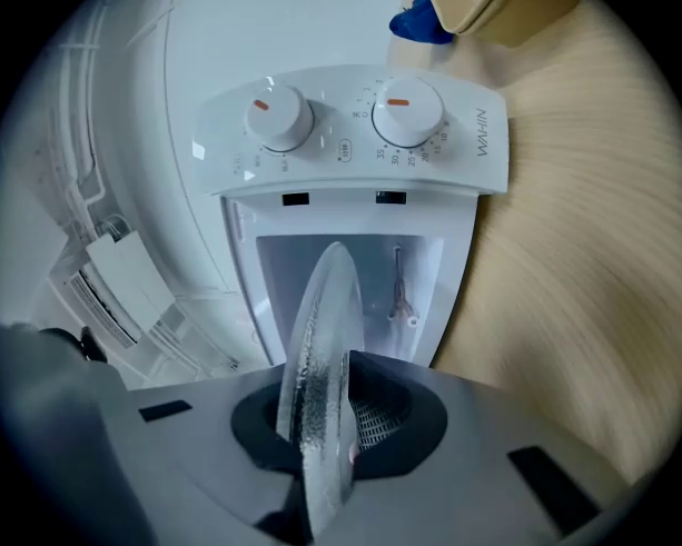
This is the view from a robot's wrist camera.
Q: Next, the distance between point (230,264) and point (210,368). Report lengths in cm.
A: Roughly 214.8 cm in a straight line.
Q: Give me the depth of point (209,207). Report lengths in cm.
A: 98.5 cm from the camera.
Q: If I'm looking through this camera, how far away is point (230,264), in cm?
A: Close to 129.6 cm.
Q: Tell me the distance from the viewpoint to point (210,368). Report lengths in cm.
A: Roughly 210.4 cm from the viewpoint.
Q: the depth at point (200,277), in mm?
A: Roughly 1459 mm from the viewpoint.
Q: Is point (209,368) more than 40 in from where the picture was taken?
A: yes
